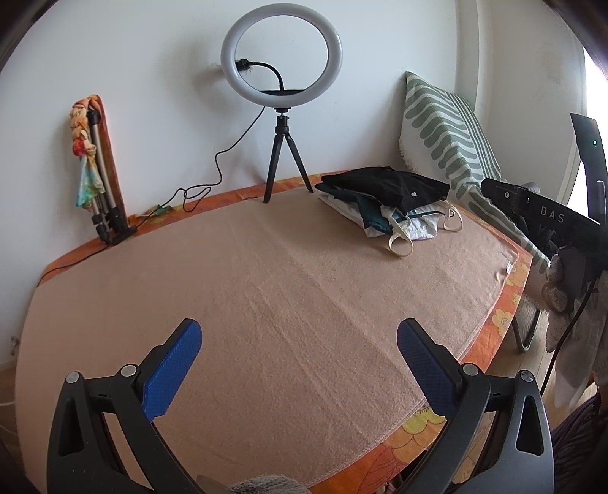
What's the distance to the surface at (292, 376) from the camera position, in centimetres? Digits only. 22.1
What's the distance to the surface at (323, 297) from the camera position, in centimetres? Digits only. 31.0
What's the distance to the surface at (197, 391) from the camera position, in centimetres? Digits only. 19.6
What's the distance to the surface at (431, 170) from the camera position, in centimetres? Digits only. 71.0
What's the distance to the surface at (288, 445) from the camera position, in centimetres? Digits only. 16.0
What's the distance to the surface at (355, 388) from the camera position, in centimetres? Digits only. 20.9
